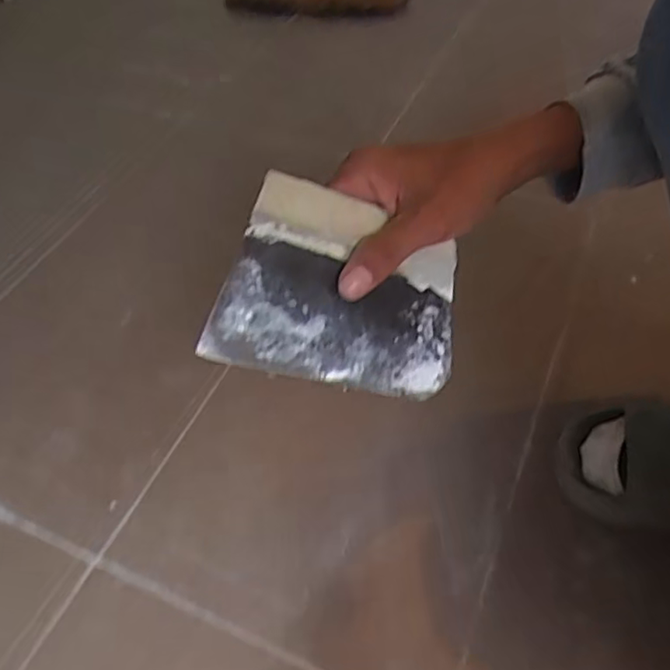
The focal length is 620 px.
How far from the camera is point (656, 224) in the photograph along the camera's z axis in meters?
0.688

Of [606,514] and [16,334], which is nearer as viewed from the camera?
[606,514]

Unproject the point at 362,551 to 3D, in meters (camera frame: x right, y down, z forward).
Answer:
(0.023, 0.179, 0.514)

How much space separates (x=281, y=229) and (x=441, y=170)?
0.091 meters

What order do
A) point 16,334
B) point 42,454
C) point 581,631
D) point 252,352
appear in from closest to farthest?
point 252,352, point 581,631, point 42,454, point 16,334

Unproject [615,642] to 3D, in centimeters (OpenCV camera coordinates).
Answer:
(21.3, 23.3, 47.2)

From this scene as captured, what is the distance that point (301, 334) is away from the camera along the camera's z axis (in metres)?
0.322

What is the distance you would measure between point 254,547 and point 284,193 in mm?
326

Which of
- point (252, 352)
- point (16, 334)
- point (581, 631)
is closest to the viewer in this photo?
point (252, 352)

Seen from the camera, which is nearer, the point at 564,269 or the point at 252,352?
the point at 252,352

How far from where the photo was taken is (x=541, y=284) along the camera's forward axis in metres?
0.684

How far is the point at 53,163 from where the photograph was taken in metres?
0.870

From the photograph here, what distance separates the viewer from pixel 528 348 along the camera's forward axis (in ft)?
2.249

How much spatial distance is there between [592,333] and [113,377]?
514mm

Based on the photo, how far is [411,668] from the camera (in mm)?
463

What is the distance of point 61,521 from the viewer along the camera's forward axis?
54.3cm

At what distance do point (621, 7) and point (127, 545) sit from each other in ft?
3.814

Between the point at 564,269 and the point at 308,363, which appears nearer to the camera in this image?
the point at 308,363

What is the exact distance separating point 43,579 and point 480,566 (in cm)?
35.8

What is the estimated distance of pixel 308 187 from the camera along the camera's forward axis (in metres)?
0.323

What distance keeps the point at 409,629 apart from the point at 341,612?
0.054 metres

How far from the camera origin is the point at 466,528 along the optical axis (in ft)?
1.713

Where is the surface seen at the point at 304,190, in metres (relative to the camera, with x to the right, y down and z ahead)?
(-0.016, -0.075, 0.323)
